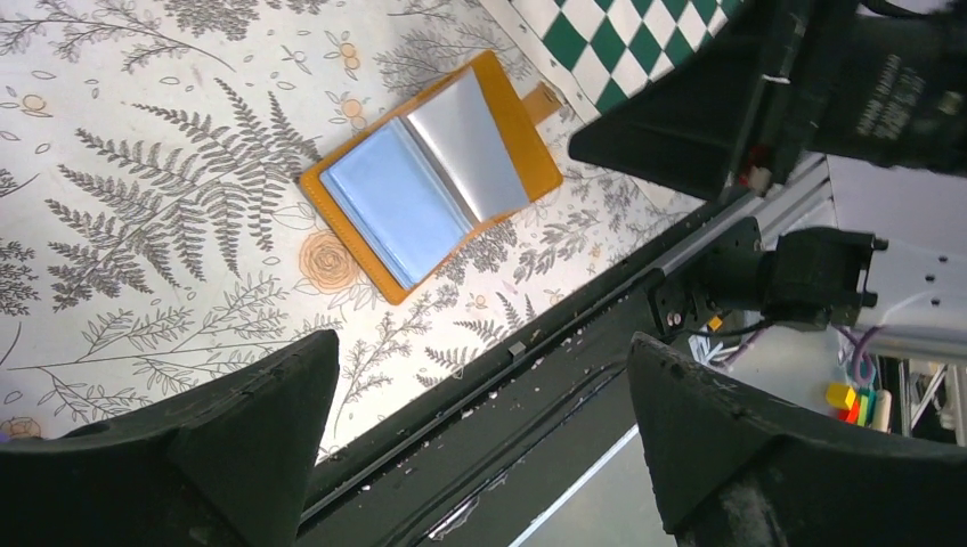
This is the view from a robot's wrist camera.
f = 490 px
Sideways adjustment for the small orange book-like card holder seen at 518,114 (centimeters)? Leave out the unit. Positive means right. 2.4
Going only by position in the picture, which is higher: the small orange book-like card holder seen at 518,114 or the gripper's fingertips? the small orange book-like card holder seen at 518,114
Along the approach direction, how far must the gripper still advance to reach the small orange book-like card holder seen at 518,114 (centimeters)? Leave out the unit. 22.4
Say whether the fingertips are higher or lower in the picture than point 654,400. higher
